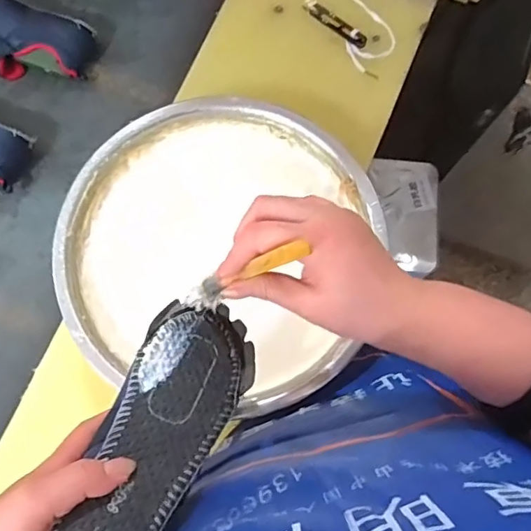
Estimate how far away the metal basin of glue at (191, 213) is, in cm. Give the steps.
Opposite edges: (54, 239), (386, 239)
True span ≈ 37.7 cm
Apparent span = 386 − 54 = 332 px
Focal length ≈ 510 px
Distance = focal length × true span / apparent span = 510 × 37.7 / 332 = 57.9 cm
